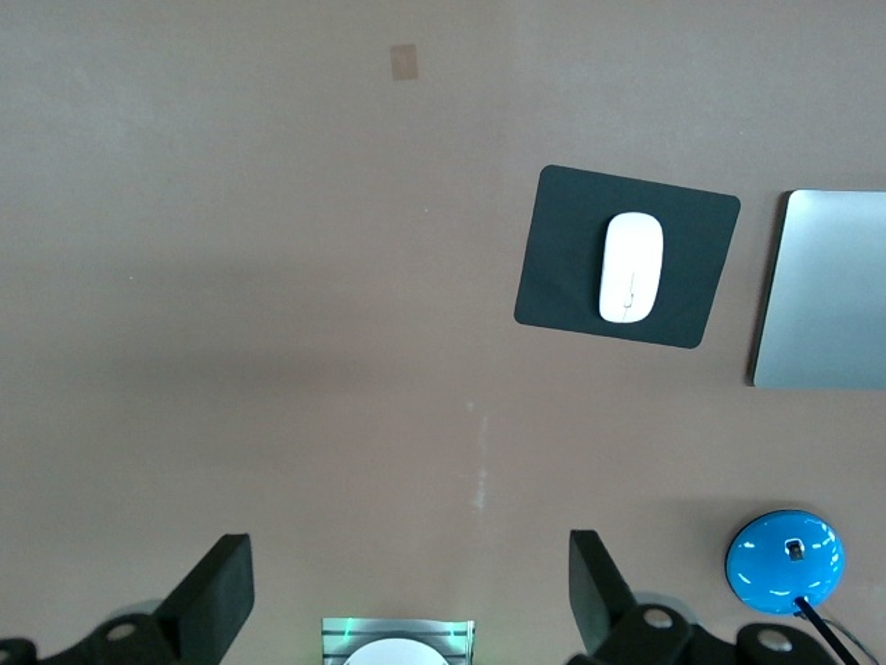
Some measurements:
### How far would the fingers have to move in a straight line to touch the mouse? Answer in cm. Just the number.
44.1

